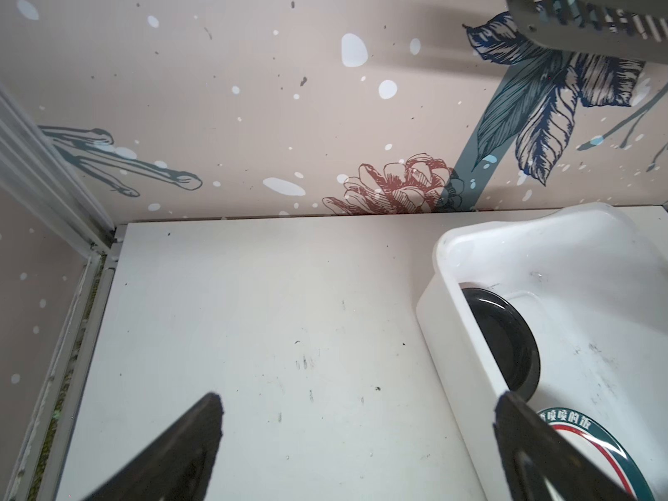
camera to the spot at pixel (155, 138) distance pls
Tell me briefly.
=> Roughly 35.2cm.
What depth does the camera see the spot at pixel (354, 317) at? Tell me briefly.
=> 40.2cm from the camera.
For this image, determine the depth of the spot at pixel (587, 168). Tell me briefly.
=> It's about 50.3cm away.
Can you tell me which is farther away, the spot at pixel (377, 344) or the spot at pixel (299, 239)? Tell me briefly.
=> Farther: the spot at pixel (299, 239)
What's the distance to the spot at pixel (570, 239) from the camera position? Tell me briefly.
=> Depth: 38.6cm.
